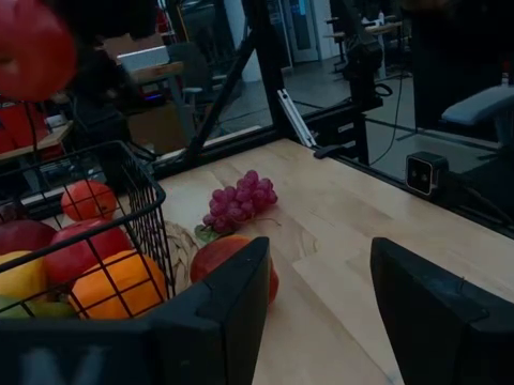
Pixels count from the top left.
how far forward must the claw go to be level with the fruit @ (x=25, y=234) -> The fruit @ (x=25, y=234) is 26.1 cm ahead.
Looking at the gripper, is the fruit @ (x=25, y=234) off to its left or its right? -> Left, judging by the image.
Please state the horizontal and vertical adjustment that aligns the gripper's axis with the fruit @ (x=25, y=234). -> It's 32.4 cm to the left and 12.3 cm down in the gripper's frame.
